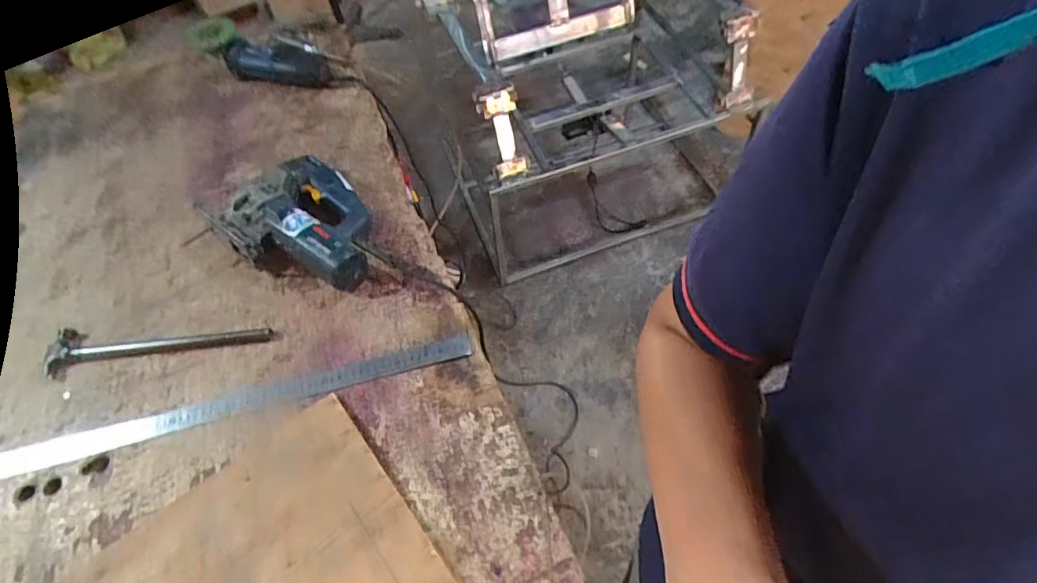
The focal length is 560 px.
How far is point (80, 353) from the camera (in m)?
0.758
